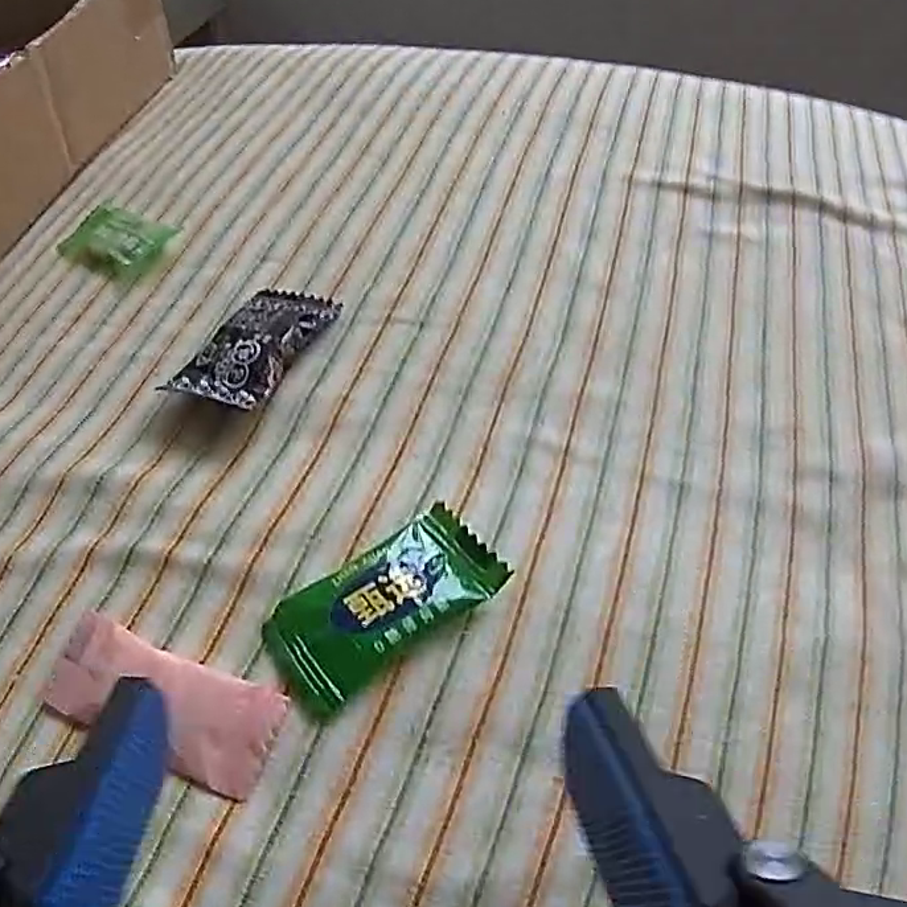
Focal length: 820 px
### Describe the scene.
Four small wrapped packets lie spread out on a striped cloth surface: two green, one black and one pink. A brown box stands at the upper left. Two blue and black gripper fingers reach in from the bottom.

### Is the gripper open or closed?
It's open.

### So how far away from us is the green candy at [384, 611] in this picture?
The depth is 15.8 cm.

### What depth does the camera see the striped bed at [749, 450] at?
I'd estimate 17.9 cm.

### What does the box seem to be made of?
It seems to be made of cardboard.

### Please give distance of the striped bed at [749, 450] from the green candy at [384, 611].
Somewhere around 9.7 cm.

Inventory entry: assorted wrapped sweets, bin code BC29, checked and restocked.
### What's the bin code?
BC29

